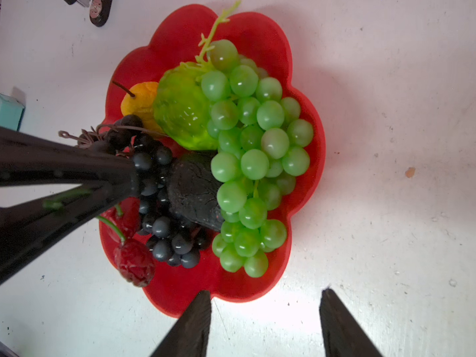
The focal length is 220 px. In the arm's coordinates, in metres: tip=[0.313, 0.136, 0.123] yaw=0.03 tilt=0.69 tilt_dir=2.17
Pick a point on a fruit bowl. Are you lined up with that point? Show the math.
Fruit bowl: pixel (255, 32)
Where the gripper would land if lowered vertically: (314, 249)
Gap right in the image ≈ -0.033 m
Gap up in the image ≈ 0.166 m
Image right, in the arm's axes = (cos(yaw), sin(yaw)) = (cos(0.03), sin(0.03)) = (1.000, 0.030)
Image up, in the arm's axes = (-sin(yaw), cos(yaw)) = (-0.030, 1.000)
Move = gap right * image right + gap up * image up = -0.033 * (1.000, 0.030) + 0.166 * (-0.030, 1.000) = (-0.038, 0.165) m
New position = tip + move = (0.313, 0.136) + (-0.038, 0.165) = (0.275, 0.301) m
Length of the move = sqrt((-0.038)^2 + 0.165^2) = 0.169 m
Lined up (within 0.02 m)? 0.169 >= 0.02, so no
